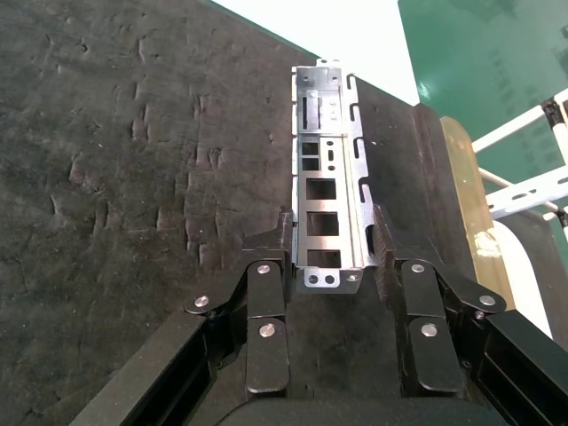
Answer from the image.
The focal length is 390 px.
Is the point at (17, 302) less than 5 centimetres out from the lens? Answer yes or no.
no
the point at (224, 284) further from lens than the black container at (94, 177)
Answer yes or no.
no
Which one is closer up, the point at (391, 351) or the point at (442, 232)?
point at (391, 351)
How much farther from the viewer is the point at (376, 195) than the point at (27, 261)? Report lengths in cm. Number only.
11.0
